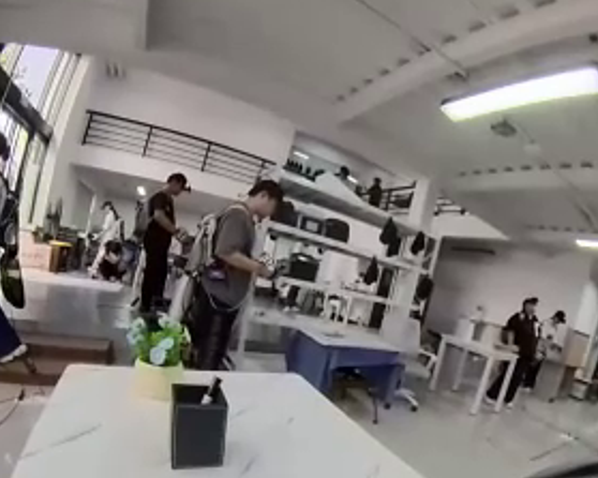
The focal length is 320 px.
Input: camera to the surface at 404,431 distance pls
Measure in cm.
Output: about 222.6 cm
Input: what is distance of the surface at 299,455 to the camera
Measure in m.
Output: about 0.532 m
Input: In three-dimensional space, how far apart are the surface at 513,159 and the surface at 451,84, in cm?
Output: about 134.3 cm
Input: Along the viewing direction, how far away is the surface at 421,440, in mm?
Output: about 2089 mm
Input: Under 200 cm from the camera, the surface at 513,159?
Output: no
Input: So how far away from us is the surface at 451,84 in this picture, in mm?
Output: about 2582 mm
